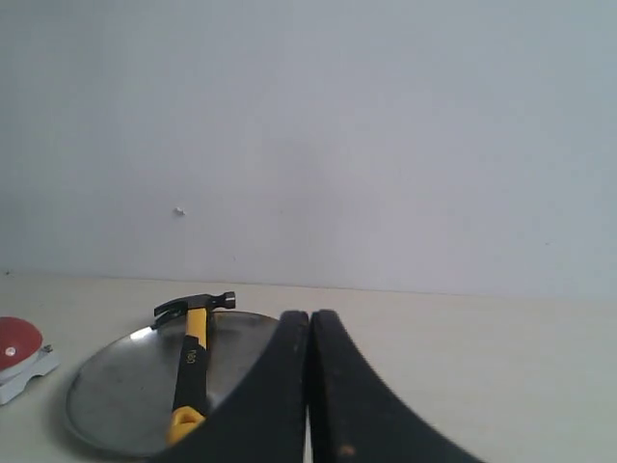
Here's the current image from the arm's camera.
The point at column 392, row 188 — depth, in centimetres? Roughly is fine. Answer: 69 cm.
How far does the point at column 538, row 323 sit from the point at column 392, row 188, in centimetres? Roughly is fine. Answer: 26 cm.
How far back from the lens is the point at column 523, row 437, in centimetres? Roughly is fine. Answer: 42 cm.
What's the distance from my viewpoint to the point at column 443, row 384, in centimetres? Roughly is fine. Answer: 50 cm.
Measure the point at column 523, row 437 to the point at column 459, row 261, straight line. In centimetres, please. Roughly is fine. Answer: 30 cm.
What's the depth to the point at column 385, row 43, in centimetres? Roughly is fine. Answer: 63 cm.
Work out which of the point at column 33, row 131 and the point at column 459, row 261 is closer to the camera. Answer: The point at column 459, row 261.
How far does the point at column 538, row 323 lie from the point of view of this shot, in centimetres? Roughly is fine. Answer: 61 cm.
